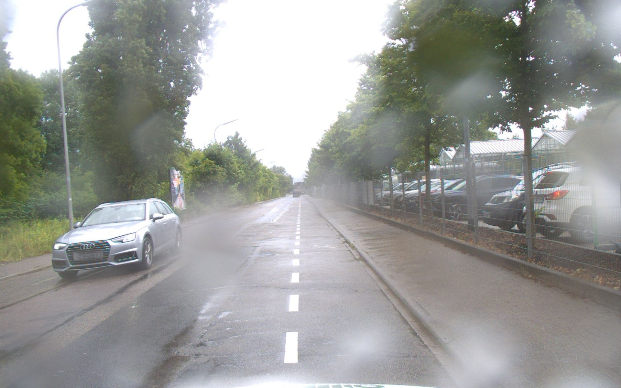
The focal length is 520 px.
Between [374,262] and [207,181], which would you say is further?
[207,181]

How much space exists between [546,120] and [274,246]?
7.37 metres

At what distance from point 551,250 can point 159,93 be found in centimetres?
3370

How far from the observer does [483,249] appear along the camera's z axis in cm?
987

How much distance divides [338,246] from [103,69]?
24899mm

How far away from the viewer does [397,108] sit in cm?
1616

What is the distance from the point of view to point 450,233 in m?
13.0

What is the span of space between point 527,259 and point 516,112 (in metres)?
2.69

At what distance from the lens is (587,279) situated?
6440 millimetres

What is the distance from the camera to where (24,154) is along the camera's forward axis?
5353 centimetres

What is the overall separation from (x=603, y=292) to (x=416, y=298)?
2.21 m

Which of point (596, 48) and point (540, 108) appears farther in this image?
point (540, 108)

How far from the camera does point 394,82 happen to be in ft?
52.2

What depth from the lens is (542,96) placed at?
907cm

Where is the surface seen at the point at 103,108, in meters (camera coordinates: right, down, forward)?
(-13.03, -4.84, 32.11)

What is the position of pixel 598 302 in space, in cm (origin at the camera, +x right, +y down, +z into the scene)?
(321, 120, 592)

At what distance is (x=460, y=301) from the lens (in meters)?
6.55

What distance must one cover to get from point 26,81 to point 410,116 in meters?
61.6

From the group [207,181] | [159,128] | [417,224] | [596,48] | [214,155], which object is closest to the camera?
[596,48]

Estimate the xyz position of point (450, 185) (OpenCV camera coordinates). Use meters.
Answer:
(3.27, -0.12, 12.66)

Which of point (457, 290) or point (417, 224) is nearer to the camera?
point (457, 290)

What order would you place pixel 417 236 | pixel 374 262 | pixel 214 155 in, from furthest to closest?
pixel 214 155 > pixel 417 236 > pixel 374 262

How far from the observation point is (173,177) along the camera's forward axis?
115ft
